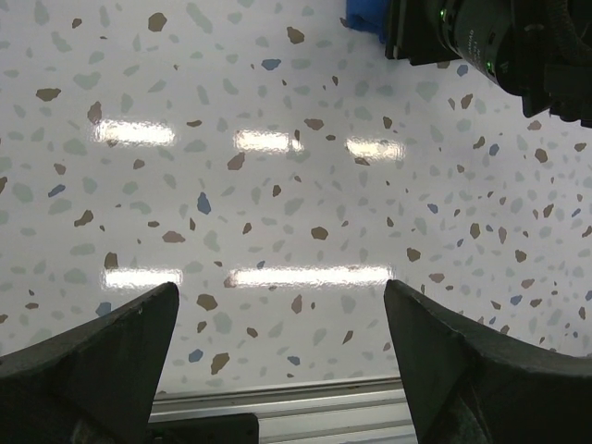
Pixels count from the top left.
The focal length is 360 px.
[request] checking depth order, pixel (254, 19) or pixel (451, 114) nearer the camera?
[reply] pixel (254, 19)
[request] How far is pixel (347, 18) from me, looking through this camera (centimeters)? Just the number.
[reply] 36.3
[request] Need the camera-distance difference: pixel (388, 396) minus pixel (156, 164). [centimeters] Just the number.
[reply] 8.5
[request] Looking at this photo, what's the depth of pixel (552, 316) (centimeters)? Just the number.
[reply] 47.6
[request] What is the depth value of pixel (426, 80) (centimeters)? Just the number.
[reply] 39.9
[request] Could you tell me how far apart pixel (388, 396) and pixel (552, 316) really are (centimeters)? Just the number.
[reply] 25.0
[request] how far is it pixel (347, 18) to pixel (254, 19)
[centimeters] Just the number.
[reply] 9.3
